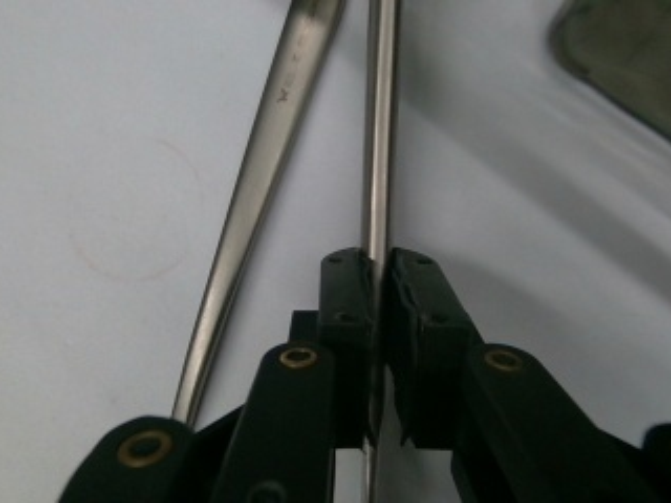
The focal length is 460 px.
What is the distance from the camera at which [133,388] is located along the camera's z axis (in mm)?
117

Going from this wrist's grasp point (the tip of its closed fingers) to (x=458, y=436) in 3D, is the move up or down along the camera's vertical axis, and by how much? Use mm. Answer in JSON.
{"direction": "down", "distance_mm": 21}

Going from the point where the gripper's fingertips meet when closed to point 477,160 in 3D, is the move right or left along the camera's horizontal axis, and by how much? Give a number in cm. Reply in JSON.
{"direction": "right", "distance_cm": 2.8}

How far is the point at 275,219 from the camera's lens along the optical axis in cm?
11.6

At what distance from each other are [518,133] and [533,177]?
11 mm

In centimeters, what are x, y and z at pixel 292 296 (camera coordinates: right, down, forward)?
(-1.1, 1.1, 11.4)

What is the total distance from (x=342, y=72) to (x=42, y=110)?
0.275 ft

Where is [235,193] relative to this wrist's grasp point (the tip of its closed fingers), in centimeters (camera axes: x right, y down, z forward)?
(-3.3, -2.3, 0.5)

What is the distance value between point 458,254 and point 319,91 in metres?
0.054

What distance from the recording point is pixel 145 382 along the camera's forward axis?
11.7 centimetres

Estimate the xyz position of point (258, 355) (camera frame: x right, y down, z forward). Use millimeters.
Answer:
(-19, 26, 114)

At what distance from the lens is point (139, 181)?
0.394 ft

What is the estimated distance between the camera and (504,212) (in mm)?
111

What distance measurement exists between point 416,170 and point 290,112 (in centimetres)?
3.5

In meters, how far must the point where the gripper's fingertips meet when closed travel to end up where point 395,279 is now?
0.025

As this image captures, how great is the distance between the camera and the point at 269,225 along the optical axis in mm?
116

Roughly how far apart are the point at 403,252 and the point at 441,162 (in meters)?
0.029

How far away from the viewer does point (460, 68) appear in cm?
11.4

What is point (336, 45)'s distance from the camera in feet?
0.382

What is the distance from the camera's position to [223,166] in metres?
0.118

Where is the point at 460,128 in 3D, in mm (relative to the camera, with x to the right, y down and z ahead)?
(31, -30, 113)

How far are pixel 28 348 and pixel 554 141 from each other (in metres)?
0.146
